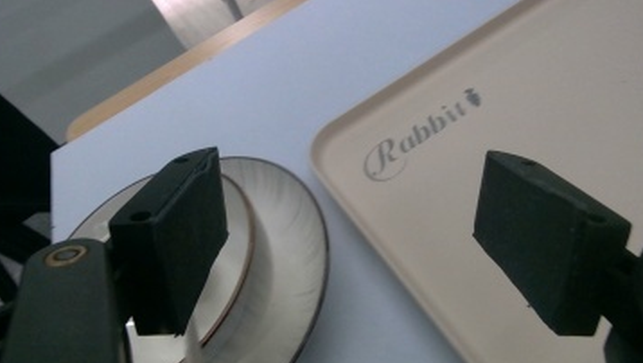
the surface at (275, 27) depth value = 45.1cm.
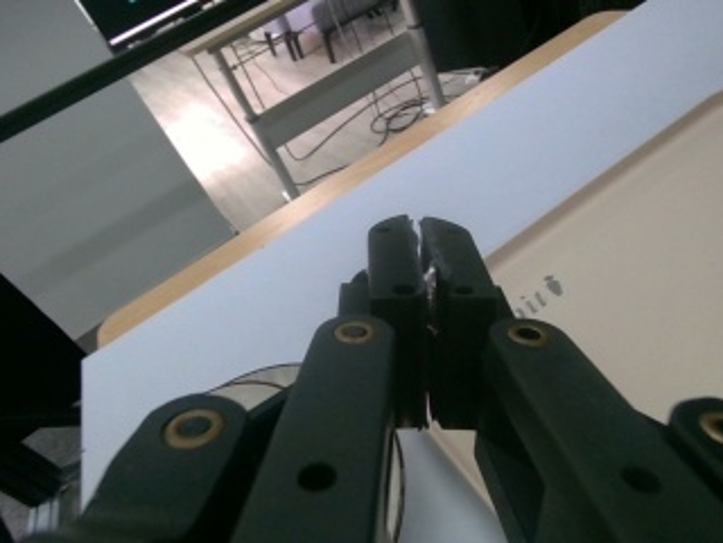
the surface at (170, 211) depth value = 182.5cm.
